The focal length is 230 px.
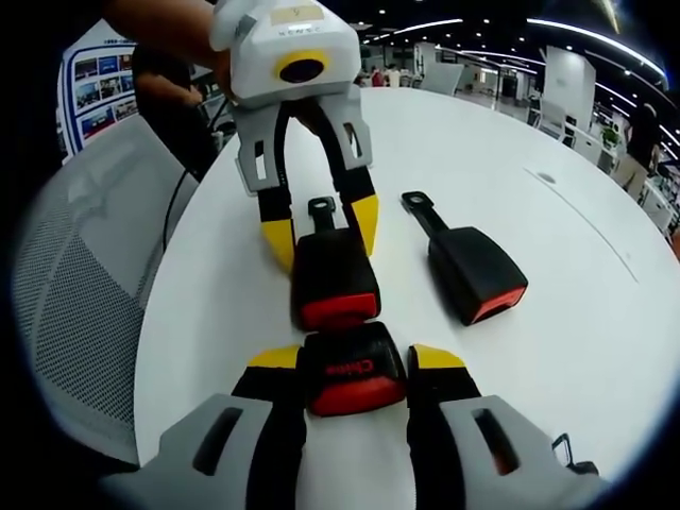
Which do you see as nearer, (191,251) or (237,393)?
(237,393)

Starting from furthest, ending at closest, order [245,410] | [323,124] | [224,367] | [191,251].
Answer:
[191,251]
[323,124]
[224,367]
[245,410]

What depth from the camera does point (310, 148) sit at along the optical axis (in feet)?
1.21

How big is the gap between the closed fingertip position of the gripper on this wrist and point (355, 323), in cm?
1.9

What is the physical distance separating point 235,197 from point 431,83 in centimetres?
169.5

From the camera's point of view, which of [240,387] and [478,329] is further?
[478,329]

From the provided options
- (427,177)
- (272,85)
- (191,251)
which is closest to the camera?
(272,85)

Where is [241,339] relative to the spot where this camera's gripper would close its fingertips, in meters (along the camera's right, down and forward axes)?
(-0.075, -0.002, 0.005)

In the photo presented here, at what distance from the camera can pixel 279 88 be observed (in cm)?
9.8

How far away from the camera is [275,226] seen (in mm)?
152

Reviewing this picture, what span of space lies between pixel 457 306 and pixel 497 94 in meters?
6.81

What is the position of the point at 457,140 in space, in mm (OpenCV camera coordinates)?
(221, -219, 373)

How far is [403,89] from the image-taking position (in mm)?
1213

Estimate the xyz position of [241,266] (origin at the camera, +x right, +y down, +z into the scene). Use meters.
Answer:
(-0.090, 0.014, 0.179)

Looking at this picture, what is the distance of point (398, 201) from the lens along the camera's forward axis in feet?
0.74

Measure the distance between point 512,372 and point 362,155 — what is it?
0.600 ft

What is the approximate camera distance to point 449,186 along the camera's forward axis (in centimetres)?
24.4

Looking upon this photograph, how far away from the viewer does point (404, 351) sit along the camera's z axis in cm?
12.0

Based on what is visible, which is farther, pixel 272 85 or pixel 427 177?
pixel 427 177

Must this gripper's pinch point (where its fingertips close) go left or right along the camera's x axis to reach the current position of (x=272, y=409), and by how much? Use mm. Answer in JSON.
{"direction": "left", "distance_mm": 28}

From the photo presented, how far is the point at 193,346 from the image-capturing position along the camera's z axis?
125 millimetres

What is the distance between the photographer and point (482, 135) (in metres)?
0.41

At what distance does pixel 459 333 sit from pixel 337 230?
11.2cm

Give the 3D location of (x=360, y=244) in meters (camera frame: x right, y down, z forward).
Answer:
(0.009, -0.004, 0.152)

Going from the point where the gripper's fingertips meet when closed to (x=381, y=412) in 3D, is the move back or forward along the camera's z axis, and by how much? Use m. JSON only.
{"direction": "back", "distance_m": 0.030}

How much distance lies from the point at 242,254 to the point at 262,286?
47 millimetres

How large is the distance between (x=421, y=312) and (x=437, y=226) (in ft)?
0.28
